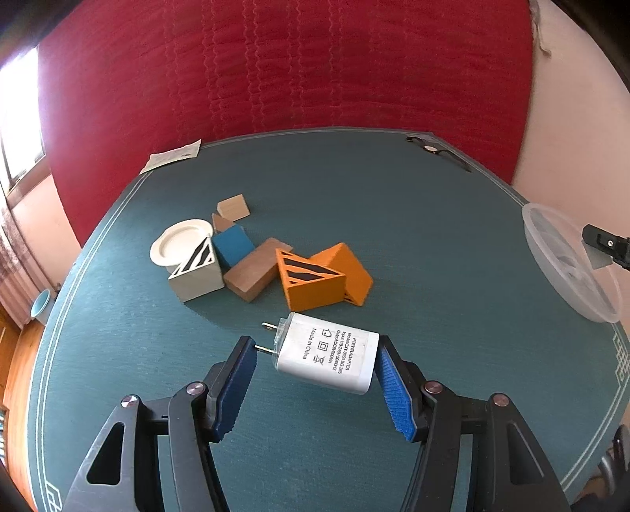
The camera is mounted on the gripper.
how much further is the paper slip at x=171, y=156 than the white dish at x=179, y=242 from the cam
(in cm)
23.2 cm

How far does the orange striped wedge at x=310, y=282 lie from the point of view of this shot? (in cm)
15.9 cm

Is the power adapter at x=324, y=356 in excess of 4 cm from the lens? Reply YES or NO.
YES

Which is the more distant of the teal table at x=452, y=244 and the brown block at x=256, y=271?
the teal table

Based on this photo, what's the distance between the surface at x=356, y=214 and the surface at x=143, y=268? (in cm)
24.1 cm

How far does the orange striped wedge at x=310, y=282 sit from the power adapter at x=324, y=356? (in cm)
6.6 cm

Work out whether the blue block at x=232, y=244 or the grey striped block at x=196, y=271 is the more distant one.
the blue block

